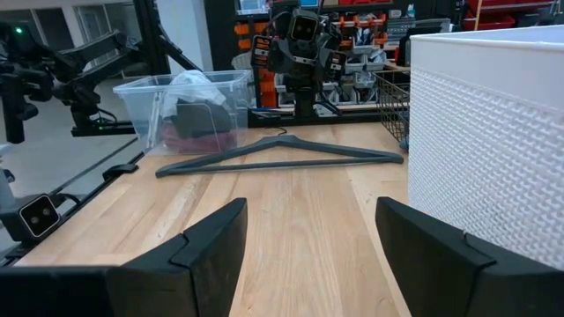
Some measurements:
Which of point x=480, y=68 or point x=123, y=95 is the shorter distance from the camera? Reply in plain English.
Point x=480, y=68 is closer to the camera.
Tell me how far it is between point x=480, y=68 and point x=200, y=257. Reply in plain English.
That's roughly 6.2 inches.
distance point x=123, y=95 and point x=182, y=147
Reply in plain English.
My estimate is 5.9 inches.
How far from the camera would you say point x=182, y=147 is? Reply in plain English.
It's about 24.1 inches away.
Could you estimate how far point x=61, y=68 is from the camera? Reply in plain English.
I'd estimate 28.0 inches.
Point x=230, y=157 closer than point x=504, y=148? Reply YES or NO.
NO
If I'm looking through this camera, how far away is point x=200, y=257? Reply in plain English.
Looks like 2.5 inches.
